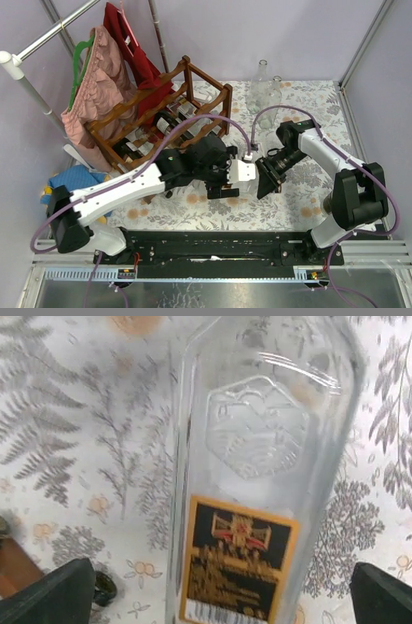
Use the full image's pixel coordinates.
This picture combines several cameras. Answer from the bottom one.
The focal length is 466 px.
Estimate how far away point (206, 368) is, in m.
0.170
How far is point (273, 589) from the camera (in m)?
0.202
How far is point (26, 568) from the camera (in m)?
0.382
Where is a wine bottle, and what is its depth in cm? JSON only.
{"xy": [258, 496], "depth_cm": 17.9}
